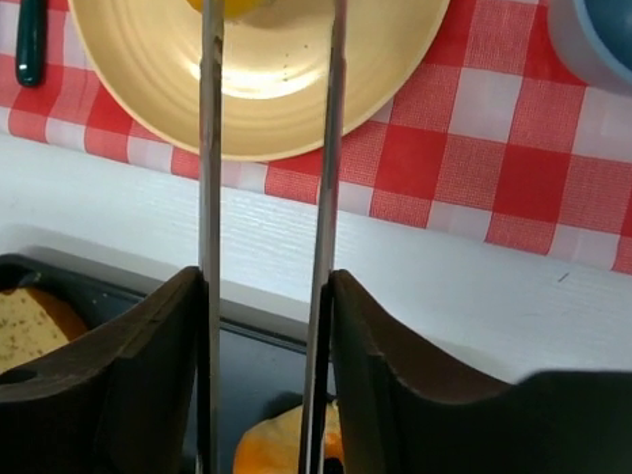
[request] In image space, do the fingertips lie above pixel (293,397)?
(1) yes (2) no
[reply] 1
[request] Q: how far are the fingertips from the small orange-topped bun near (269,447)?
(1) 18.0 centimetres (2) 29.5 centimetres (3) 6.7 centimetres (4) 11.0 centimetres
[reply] 1
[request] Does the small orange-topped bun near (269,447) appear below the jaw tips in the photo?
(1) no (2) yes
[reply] 2
